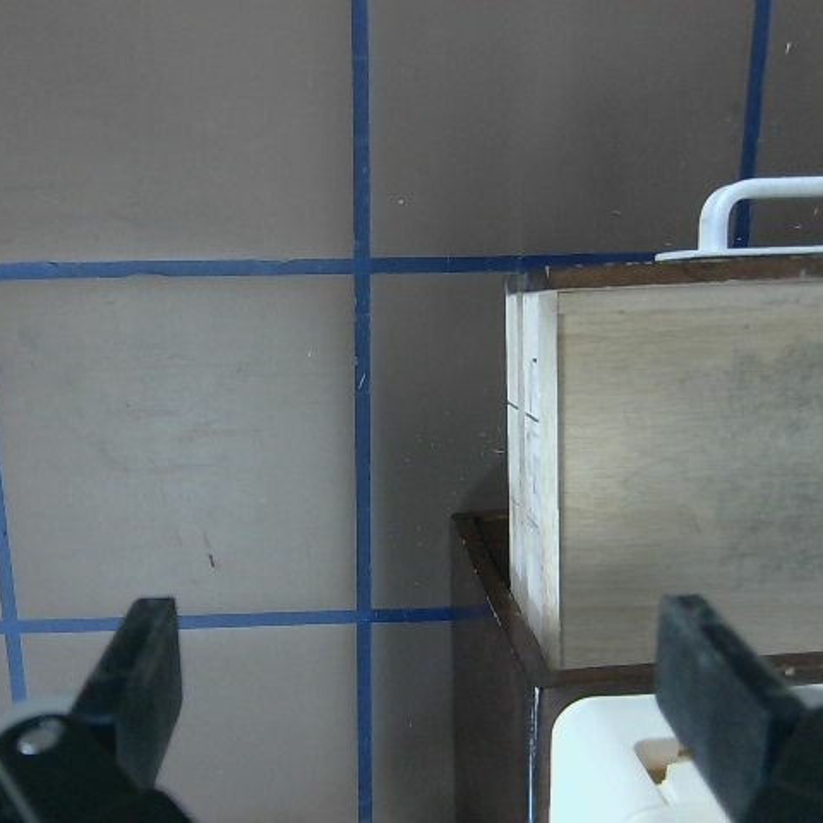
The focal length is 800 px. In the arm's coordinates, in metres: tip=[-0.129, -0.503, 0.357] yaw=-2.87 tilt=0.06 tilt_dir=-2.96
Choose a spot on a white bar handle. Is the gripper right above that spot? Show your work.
White bar handle: pixel (714, 239)
Spot straight below the gripper: (358, 352)
Offset right in the picture ≈ 0.152 m
Offset up in the picture ≈ 0.069 m
Picture right, in the arm's axes = (cos(yaw), sin(yaw)) = (cos(-2.87), sin(-2.87)) = (-0.963, -0.268)
Picture up, in the arm's axes = (-sin(yaw), cos(yaw)) = (0.268, -0.963)
Move = offset right · picture right + offset up · picture up = 0.152 · (-0.963, -0.268) + 0.069 · (0.268, -0.963) = (-0.128, -0.107) m
Goal = tip + move = (-0.129, -0.503) + (-0.128, -0.107) = (-0.257, -0.610) m
Length of the move = √((-0.128)² + (-0.107)²) = 0.167 m
Lined up (within 0.02 m)? 0.167 ≥ 0.02, so no
